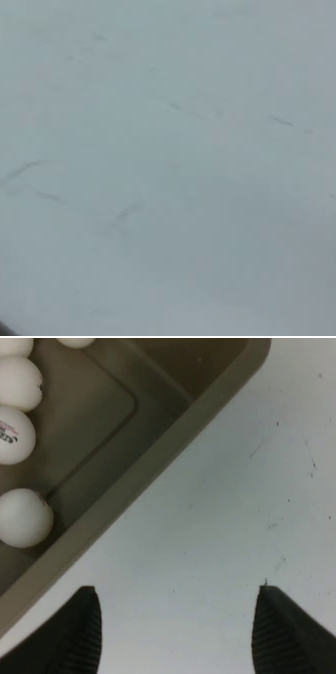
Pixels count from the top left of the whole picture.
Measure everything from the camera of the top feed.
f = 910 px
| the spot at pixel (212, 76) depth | 21.1 centimetres |
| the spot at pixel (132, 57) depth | 22.3 centimetres |
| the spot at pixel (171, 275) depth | 29.0 centimetres |
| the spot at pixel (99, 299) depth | 33.3 centimetres |
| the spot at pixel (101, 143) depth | 25.9 centimetres |
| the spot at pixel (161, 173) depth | 25.2 centimetres |
